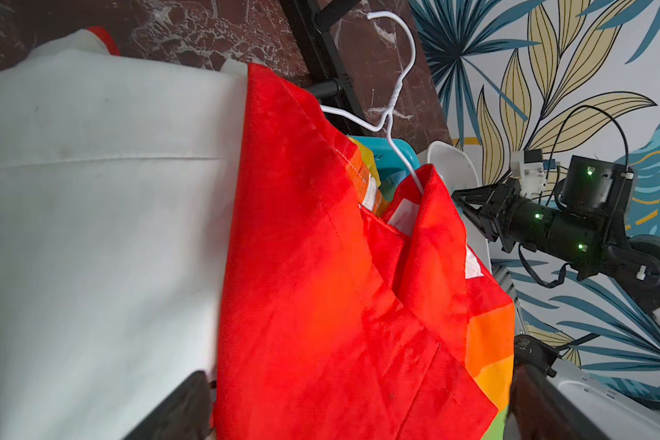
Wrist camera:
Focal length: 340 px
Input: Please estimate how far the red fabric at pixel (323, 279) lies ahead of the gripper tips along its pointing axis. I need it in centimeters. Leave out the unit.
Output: 7.7
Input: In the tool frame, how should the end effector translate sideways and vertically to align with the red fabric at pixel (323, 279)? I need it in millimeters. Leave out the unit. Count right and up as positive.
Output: [-20, -32]
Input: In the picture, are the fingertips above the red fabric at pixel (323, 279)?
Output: no
